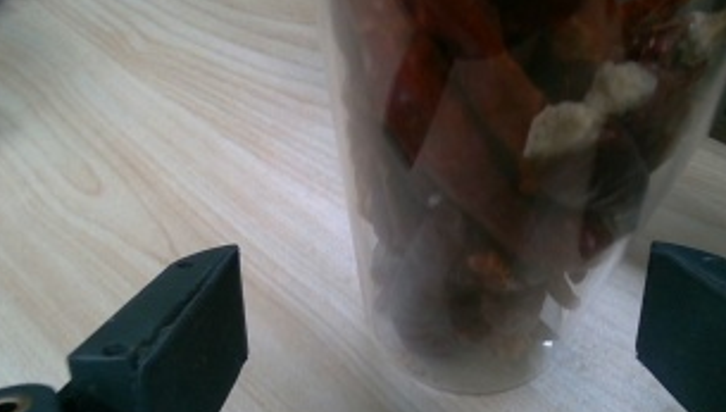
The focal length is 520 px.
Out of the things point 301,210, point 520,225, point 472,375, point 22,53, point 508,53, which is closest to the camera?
point 508,53

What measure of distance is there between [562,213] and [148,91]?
194mm

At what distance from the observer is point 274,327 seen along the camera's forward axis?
0.523 ft

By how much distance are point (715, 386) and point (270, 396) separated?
0.112 meters

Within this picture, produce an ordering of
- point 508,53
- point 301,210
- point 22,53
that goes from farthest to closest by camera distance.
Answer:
point 22,53 → point 301,210 → point 508,53

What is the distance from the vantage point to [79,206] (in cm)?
19.4

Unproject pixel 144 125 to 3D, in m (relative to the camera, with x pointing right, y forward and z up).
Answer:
(-0.088, 0.216, 0.032)

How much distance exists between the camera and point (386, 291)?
12.5cm

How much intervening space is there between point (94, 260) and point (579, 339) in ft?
0.524

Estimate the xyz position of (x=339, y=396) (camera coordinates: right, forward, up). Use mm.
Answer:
(-7, 145, -54)

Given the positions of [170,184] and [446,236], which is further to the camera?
[170,184]

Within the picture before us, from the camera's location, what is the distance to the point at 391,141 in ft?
0.253

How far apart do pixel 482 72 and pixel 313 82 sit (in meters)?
0.162

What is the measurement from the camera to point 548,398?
141 millimetres

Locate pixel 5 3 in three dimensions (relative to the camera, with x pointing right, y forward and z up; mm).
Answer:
(-178, 275, 101)

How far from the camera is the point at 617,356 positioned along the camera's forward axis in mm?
146

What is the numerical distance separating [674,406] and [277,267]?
12.6cm

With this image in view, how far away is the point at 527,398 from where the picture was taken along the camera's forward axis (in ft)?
0.463

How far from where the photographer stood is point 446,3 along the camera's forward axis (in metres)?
0.065

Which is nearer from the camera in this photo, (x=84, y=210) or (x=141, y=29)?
(x=84, y=210)

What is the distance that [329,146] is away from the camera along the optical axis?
203mm

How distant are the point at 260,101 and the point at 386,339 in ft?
0.394

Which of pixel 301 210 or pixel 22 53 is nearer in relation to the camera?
pixel 301 210
